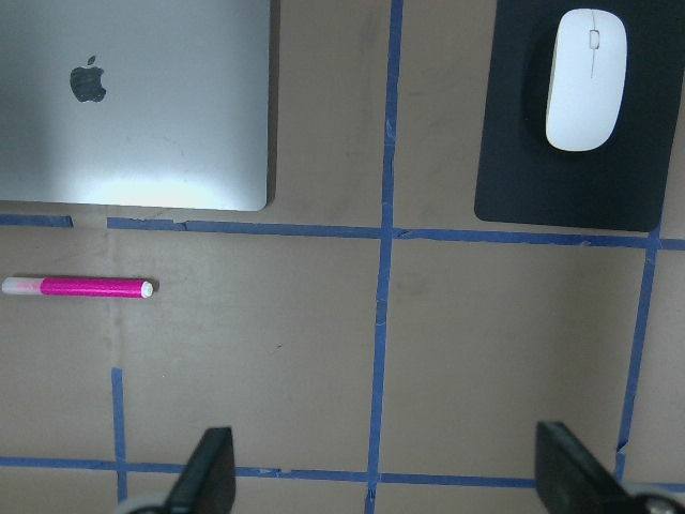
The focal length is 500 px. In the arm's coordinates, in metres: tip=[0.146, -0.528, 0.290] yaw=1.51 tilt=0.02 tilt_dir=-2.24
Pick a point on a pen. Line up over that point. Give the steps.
Pen: pixel (78, 287)
Where the gripper would land: (363, 287)
Gap right in the image: about -0.255 m
Gap up in the image: about 0.007 m
Image right, in the arm's axes = (cos(yaw), sin(yaw)) = (cos(1.51), sin(1.51)) = (0.061, 0.998)
Image up, in the arm's axes = (-sin(yaw), cos(yaw)) = (-0.998, 0.061)
Move = gap right * image right + gap up * image up = -0.255 * (0.061, 0.998) + 0.007 * (-0.998, 0.061) = (-0.023, -0.254) m
Goal = tip + move = (0.146, -0.528) + (-0.023, -0.254) = (0.123, -0.782) m
Distance to move = sqrt((-0.023)^2 + (-0.254)^2) = 0.255 m
Lined up already (within 0.02 m)? 0.255 >= 0.02, so no
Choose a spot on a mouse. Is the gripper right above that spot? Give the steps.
Mouse: pixel (585, 78)
Where the gripper would land: (363, 287)
Gap right in the image: about 0.180 m
Gap up in the image: about 0.171 m
Image right, in the arm's axes = (cos(yaw), sin(yaw)) = (cos(1.51), sin(1.51)) = (0.061, 0.998)
Image up, in the arm's axes = (-sin(yaw), cos(yaw)) = (-0.998, 0.061)
Move = gap right * image right + gap up * image up = 0.180 * (0.061, 0.998) + 0.171 * (-0.998, 0.061) = (-0.160, 0.190) m
Goal = tip + move = (0.146, -0.528) + (-0.160, 0.190) = (-0.014, -0.338) m
Distance to move = sqrt((-0.160)^2 + 0.190^2) = 0.248 m
Lined up (within 0.02 m)? 0.248 >= 0.02, so no
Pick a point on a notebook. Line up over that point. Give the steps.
Notebook: pixel (140, 96)
Where the gripper would land: (363, 287)
Gap right in the image: about -0.185 m
Gap up in the image: about 0.169 m
Image right, in the arm's axes = (cos(yaw), sin(yaw)) = (cos(1.51), sin(1.51)) = (0.061, 0.998)
Image up, in the arm's axes = (-sin(yaw), cos(yaw)) = (-0.998, 0.061)
Move = gap right * image right + gap up * image up = -0.185 * (0.061, 0.998) + 0.169 * (-0.998, 0.061) = (-0.180, -0.174) m
Goal = tip + move = (0.146, -0.528) + (-0.180, -0.174) = (-0.034, -0.702) m
Distance to move = sqrt((-0.180)^2 + (-0.174)^2) = 0.250 m
Lined up already (within 0.02 m)? 0.250 >= 0.02, so no
